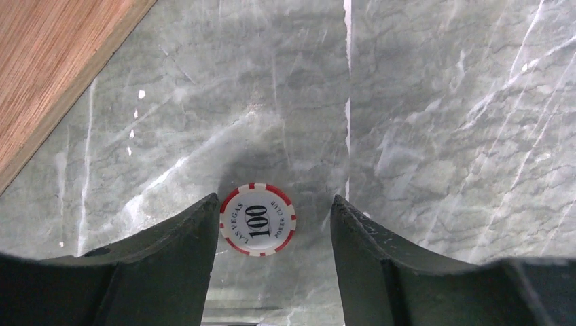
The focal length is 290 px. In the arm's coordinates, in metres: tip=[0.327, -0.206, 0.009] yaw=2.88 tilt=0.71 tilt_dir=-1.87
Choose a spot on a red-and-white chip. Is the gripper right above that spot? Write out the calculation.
Red-and-white chip: at (257, 210)
Where the gripper would land: (275, 197)
Offset right in the picture: about -0.010 m
Offset up in the picture: about -0.007 m
Picture right, in the arm's axes = (cos(yaw), sin(yaw)) = (cos(2.88), sin(2.88)) = (-0.966, 0.259)
Picture up, in the arm's axes = (-sin(yaw), cos(yaw)) = (-0.259, -0.966)
Move = offset right * picture right + offset up * picture up = -0.010 * (-0.966, 0.259) + (-0.007) * (-0.259, -0.966) = (0.011, 0.004) m
Goal = tip + move = (0.327, -0.206) + (0.011, 0.004) = (0.338, -0.202) m
Length of the move = sqrt(0.011^2 + 0.004^2) = 0.012 m
Lined up (within 0.02 m)? 0.012 < 0.02, so yes
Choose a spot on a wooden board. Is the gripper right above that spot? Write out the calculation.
Wooden board: at (62, 35)
Where the gripper would land: (275, 197)
Offset right in the picture: about -0.091 m
Offset up in the picture: about 0.076 m
Picture right, in the arm's axes = (cos(yaw), sin(yaw)) = (cos(2.88), sin(2.88)) = (-0.966, 0.259)
Picture up, in the arm's axes = (-sin(yaw), cos(yaw)) = (-0.259, -0.966)
Move = offset right * picture right + offset up * picture up = -0.091 * (-0.966, 0.259) + 0.076 * (-0.259, -0.966) = (0.068, -0.097) m
Goal = tip + move = (0.327, -0.206) + (0.068, -0.097) = (0.395, -0.303) m
Length of the move = sqrt(0.068^2 + (-0.097)^2) = 0.118 m
Lined up (within 0.02 m)? 0.118 >= 0.02, so no
